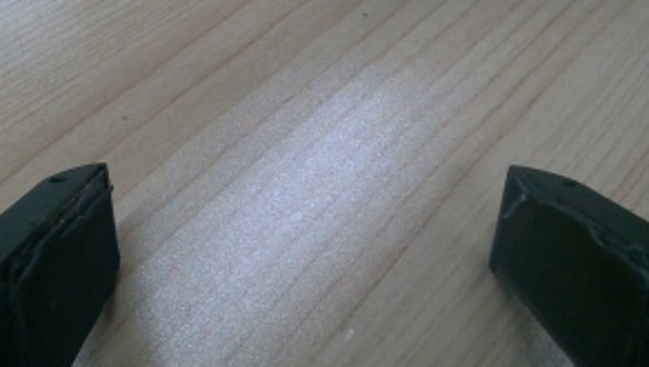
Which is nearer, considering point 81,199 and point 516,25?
point 81,199

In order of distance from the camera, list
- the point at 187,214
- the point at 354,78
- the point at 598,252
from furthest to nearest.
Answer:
1. the point at 354,78
2. the point at 187,214
3. the point at 598,252

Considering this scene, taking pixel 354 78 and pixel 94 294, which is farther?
pixel 354 78

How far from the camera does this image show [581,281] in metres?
0.069

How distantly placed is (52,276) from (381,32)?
10.3 centimetres

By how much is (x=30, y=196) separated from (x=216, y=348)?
0.045 m

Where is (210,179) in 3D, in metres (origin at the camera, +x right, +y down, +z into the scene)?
(-0.027, -0.001, 0.109)

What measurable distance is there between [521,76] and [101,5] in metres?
0.115

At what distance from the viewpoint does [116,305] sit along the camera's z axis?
3.72 inches

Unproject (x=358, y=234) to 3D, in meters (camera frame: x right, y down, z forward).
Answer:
(0.007, 0.011, 0.107)

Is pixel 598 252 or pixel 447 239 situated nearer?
pixel 598 252

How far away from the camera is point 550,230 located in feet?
0.244

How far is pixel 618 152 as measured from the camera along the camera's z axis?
124 mm

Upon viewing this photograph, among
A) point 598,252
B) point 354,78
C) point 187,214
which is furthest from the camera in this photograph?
point 354,78

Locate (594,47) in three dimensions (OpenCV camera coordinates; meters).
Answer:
(0.073, -0.037, 0.139)

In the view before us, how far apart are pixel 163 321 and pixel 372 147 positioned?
0.202ft

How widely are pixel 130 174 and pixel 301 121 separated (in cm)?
4.3

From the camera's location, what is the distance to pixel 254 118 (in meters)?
0.118

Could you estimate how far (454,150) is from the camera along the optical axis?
120mm

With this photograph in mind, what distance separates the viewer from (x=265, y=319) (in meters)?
0.097

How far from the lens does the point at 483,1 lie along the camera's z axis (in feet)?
0.471

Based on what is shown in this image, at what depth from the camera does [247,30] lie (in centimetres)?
13.0
